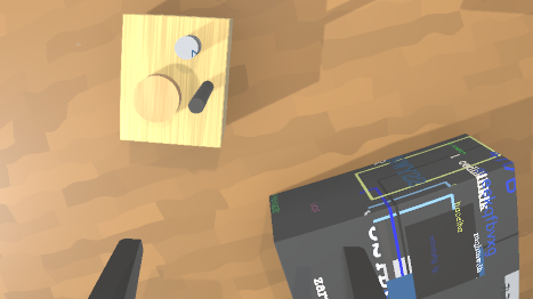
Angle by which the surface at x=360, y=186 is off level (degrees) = 90
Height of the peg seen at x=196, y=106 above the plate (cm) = 4.8
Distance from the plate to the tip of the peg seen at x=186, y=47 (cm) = 1.4
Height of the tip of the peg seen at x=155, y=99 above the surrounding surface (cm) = 0.8
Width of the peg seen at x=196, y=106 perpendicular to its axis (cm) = 0.6
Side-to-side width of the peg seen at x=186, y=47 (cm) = 1.1
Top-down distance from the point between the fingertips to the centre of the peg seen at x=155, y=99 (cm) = 5.6
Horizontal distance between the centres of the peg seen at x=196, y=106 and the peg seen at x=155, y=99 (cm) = 2.5
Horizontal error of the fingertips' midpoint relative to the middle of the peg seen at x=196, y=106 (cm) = 4.4
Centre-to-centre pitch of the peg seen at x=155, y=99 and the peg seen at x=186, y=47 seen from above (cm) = 3.0
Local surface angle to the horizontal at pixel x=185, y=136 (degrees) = 0
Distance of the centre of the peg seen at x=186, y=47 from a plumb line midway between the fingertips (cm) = 6.6
